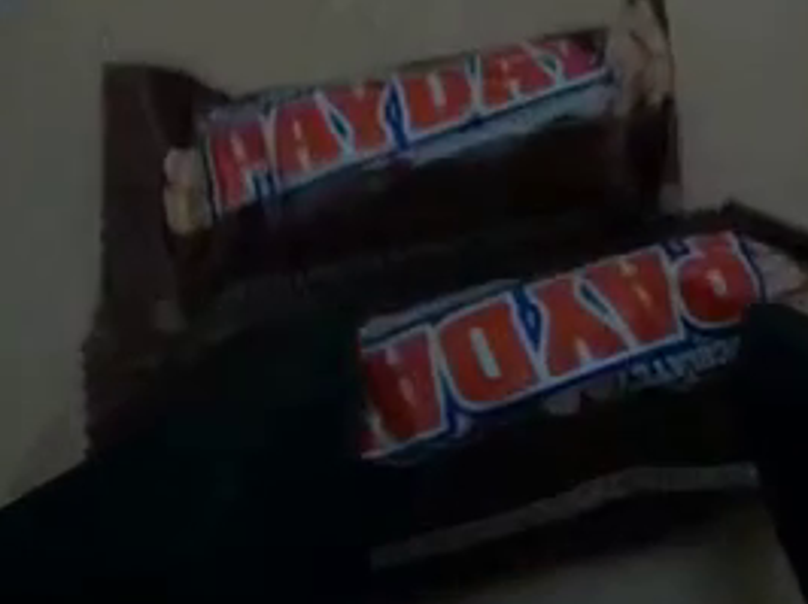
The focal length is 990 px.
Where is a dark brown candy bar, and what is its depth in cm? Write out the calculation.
Position in the image: (293, 186)
Opposite edges: (104, 256), (672, 155)
Span in the image = √((672 − 104)² + (256 − 155)²) = 577 px
Real span ≈ 7.9 cm
Distance = focal length × real span ÷ span in the image = 990 × 7.9 ÷ 577 = 13.6 cm
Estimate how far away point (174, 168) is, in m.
0.14
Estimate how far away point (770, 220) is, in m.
0.12
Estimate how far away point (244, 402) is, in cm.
7.9
